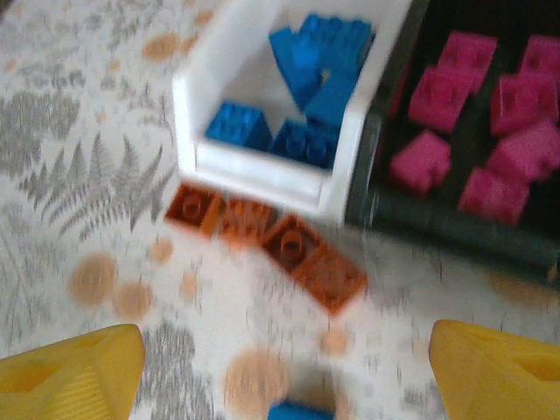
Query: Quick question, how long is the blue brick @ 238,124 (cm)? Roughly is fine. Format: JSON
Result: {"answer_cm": 4}
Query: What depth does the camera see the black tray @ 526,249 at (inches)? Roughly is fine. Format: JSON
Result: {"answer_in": 7}
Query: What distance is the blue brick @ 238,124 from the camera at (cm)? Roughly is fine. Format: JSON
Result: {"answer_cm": 23}
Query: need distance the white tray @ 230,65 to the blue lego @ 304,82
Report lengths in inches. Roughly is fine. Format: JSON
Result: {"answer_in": 2}
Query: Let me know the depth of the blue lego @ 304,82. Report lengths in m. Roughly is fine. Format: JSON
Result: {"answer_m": 0.25}
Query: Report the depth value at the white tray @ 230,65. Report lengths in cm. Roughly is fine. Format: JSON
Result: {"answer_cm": 24}
